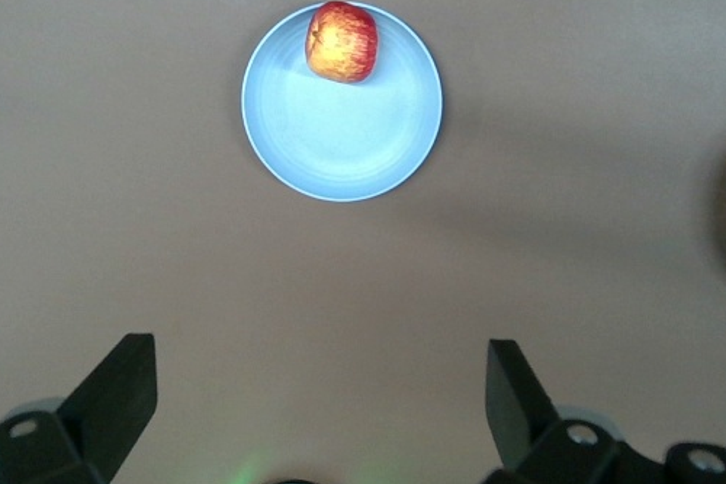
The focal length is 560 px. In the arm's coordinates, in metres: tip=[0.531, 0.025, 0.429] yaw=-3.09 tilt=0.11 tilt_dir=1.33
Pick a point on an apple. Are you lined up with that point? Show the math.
Apple: pixel (341, 44)
Spot straight below the gripper: (360, 137)
Offset right in the image: about -0.013 m
Offset up in the image: about 0.096 m
Image right, in the arm's axes = (cos(yaw), sin(yaw)) = (cos(-3.09), sin(-3.09)) = (-0.999, -0.052)
Image up, in the arm's axes = (-sin(yaw), cos(yaw)) = (0.052, -0.999)
Move = offset right * image right + offset up * image up = -0.013 * (-0.999, -0.052) + 0.096 * (0.052, -0.999) = (0.018, -0.095) m
Goal = tip + move = (0.531, 0.025) + (0.018, -0.095) = (0.549, -0.070) m
Distance to move = sqrt(0.018^2 + (-0.095)^2) = 0.097 m
Lined up (within 0.02 m)? 0.097 >= 0.02, so no
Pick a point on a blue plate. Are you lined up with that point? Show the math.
Blue plate: pixel (341, 141)
Spot straight below the gripper: (360, 137)
Offset right in the image: about -0.019 m
Offset up in the image: about -0.004 m
Image right, in the arm's axes = (cos(yaw), sin(yaw)) = (cos(-3.09), sin(-3.09)) = (-0.999, -0.052)
Image up, in the arm's axes = (-sin(yaw), cos(yaw)) = (0.052, -0.999)
Move = offset right * image right + offset up * image up = -0.019 * (-0.999, -0.052) + (-0.004) * (0.052, -0.999) = (0.019, 0.005) m
Goal = tip + move = (0.531, 0.025) + (0.019, 0.005) = (0.550, 0.030) m
Distance to move = sqrt(0.019^2 + 0.005^2) = 0.01965 m
Lined up (within 0.02 m)? 0.01965 < 0.02, so yes
